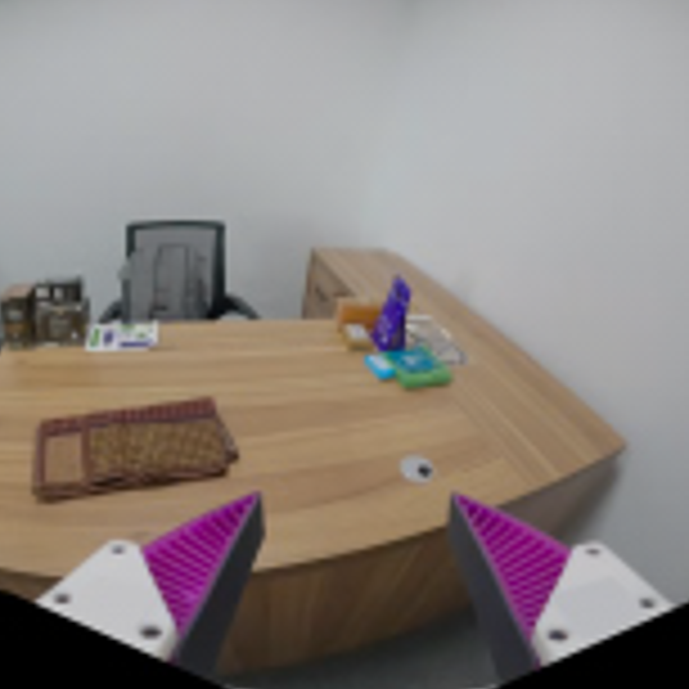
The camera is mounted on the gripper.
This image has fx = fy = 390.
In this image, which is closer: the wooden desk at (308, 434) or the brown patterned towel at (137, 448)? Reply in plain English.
Comparing the wooden desk at (308, 434) with the brown patterned towel at (137, 448), the nearer to the camera is the brown patterned towel.

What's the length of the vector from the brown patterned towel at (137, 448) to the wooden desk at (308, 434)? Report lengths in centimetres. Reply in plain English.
The wooden desk at (308, 434) lies at a distance from the brown patterned towel at (137, 448) of about 31.8 centimetres.

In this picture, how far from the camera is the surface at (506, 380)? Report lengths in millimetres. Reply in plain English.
In camera coordinates, the surface at (506, 380) has a depth of 1049 millimetres.

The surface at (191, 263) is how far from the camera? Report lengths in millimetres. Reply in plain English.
The surface at (191, 263) lies at roughly 1377 millimetres from the camera.

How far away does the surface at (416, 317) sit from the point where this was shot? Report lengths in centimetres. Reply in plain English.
The surface at (416, 317) has a depth from the camera of 131.6 centimetres.

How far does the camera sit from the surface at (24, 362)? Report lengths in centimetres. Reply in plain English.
The surface at (24, 362) has a depth from the camera of 70.4 centimetres.

